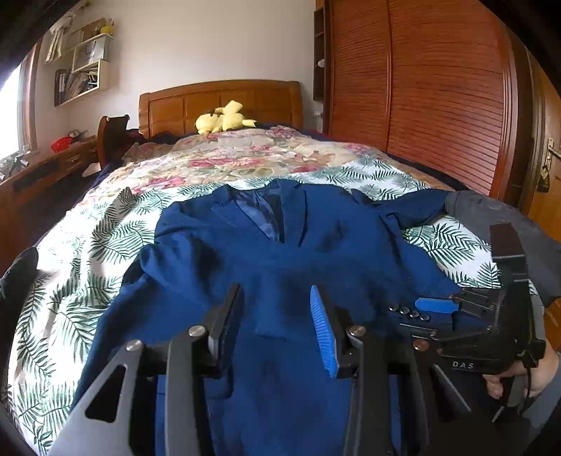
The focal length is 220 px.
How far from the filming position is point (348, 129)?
4.439ft

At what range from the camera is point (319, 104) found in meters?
1.86

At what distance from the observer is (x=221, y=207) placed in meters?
0.47

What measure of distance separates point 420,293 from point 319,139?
1373 millimetres

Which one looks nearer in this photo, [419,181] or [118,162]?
[419,181]

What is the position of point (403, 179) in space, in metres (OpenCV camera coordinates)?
(0.382, -0.152, 0.585)

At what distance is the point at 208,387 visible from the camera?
0.439 ft

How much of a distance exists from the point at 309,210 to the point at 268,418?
0.39m

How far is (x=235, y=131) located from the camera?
146.3 centimetres

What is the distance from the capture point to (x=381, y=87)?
93.4cm

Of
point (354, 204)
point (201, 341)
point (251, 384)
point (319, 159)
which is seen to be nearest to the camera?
point (201, 341)

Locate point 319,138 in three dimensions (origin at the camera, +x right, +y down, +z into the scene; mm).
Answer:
(277, -633, 1429)

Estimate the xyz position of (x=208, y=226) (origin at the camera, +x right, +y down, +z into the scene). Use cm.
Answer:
(-12.8, -0.2, 37.3)

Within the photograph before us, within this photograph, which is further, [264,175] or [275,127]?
[275,127]

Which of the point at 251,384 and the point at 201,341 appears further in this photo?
the point at 251,384

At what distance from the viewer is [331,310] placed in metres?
0.08

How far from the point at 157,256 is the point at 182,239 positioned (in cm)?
5.4

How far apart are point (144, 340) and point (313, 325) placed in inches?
6.70

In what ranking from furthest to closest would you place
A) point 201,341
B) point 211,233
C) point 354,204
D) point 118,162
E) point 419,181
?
1. point 118,162
2. point 419,181
3. point 354,204
4. point 211,233
5. point 201,341

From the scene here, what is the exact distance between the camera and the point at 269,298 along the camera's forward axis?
22.0cm

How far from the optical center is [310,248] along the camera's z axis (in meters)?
0.34

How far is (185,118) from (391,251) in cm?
179.8

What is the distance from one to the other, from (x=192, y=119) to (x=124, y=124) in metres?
0.59
